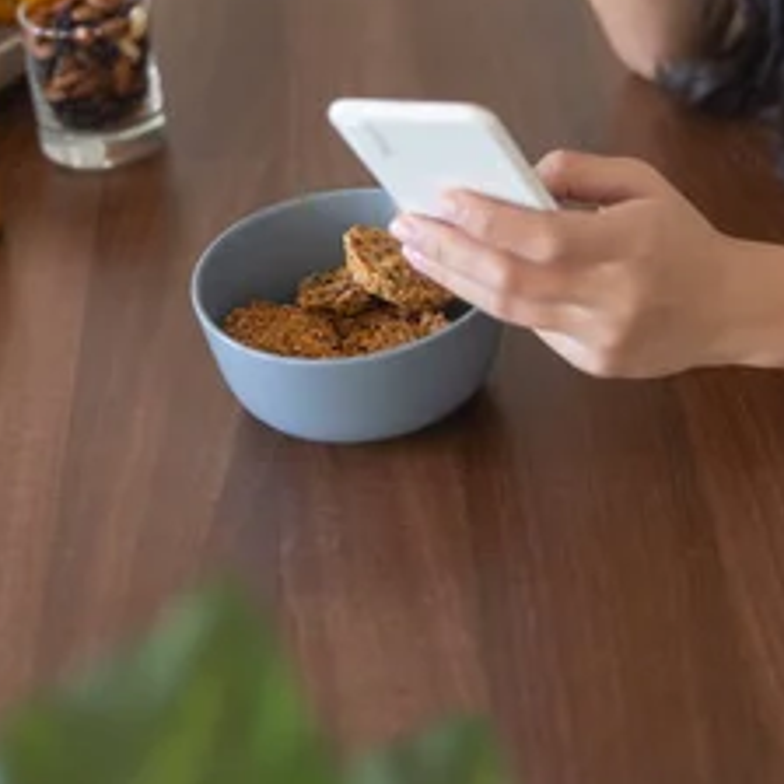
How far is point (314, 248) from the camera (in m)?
0.91
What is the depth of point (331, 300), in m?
0.96
